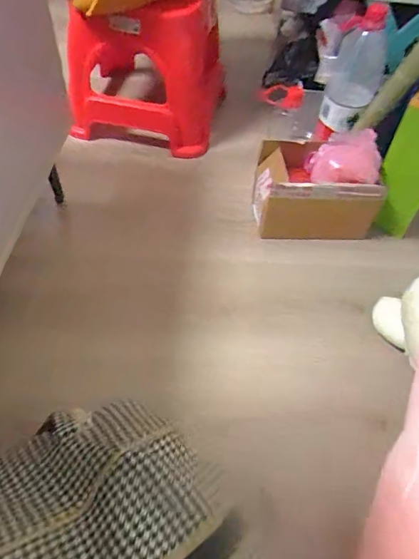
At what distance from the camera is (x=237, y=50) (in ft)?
4.221

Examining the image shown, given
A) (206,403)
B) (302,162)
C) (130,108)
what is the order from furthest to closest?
1. (130,108)
2. (302,162)
3. (206,403)

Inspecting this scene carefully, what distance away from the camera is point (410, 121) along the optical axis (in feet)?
2.220

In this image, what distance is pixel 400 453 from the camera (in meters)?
0.508

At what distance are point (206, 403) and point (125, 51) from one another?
80.4cm

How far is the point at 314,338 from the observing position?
2.224 ft

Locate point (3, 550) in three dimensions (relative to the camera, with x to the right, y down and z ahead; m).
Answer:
(-0.138, 0.181, 0.295)

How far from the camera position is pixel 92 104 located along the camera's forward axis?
0.894 meters

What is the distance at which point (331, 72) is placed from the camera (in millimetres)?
825

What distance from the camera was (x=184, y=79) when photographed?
1047mm

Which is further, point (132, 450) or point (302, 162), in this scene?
point (302, 162)

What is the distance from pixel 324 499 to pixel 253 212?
0.492 meters

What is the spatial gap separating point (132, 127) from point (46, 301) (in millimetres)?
418

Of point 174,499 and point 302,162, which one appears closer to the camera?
point 174,499

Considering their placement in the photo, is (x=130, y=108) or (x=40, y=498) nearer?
(x=40, y=498)

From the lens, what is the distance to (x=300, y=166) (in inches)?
31.72

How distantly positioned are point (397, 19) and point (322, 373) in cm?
55.8

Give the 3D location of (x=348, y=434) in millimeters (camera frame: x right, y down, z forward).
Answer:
(198, 220, 626)

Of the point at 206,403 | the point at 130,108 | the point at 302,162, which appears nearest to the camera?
the point at 206,403

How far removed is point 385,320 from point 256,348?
0.199m

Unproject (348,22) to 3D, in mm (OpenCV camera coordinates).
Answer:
(239, -442, 757)

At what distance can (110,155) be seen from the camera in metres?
0.944

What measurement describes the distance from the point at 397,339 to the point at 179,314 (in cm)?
33.8
